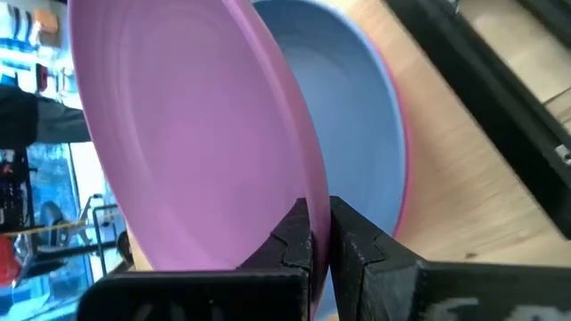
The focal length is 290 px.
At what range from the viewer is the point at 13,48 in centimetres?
276.6

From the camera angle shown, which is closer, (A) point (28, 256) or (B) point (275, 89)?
(B) point (275, 89)

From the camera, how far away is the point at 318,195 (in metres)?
0.08

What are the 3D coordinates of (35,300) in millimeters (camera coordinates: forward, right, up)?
(2447, -2187, -1179)

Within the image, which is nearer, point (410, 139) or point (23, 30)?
point (410, 139)

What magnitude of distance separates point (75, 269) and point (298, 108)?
3401 millimetres

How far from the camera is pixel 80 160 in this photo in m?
2.85

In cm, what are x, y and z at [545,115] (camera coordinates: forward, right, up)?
(22.4, 19.9, 3.6)

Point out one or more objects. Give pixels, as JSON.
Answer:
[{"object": "blue plate", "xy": [357, 125]}]

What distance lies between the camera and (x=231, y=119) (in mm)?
127

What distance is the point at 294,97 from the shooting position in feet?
0.25

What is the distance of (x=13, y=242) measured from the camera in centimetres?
208.8

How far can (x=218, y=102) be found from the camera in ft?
0.42

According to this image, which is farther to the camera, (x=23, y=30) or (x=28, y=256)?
(x=23, y=30)

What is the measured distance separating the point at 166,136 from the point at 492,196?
171mm

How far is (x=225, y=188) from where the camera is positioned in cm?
14.7

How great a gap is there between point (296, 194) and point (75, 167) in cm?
343.7

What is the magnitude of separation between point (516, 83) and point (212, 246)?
26.7 centimetres
